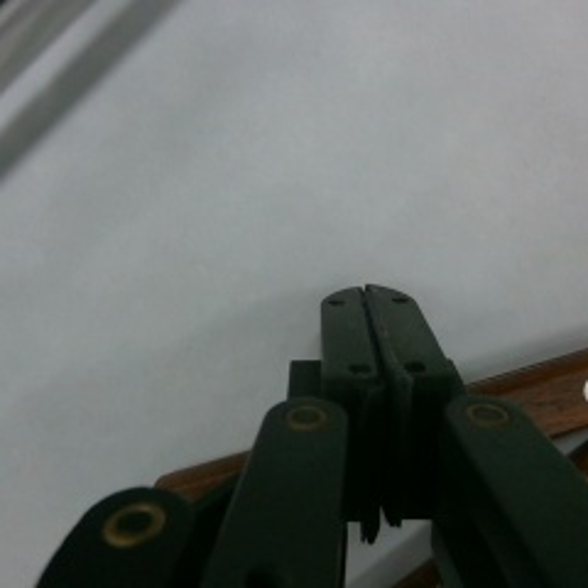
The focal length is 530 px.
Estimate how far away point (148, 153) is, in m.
0.110
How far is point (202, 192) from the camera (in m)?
0.110
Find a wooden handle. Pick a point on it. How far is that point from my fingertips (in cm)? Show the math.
Where the fingertips would meet: pixel (369, 325), depth ≈ 11.2 cm
Wooden handle: pixel (564, 385), depth ≈ 10.3 cm
Ahead = object depth - fingertip depth = 10.3 - 11.2 = -0.9 cm
Right of the fingertips ≈ 3.7 cm
Down from the fingertips ≈ 1.1 cm
Straight-line distance = sqrt(ahead^2 + right^2 + down^2) = sqrt((-0.9)^2 + 3.7^2 + 1.1^2) = 4.0 cm
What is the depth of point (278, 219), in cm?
11.0
